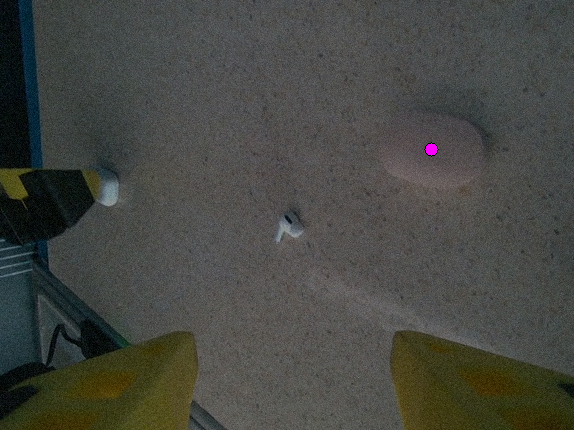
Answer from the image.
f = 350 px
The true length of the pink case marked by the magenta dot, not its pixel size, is 2.3 inches.
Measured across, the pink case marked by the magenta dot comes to 1.6 inches.
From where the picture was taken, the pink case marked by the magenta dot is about 7.7 inches away.
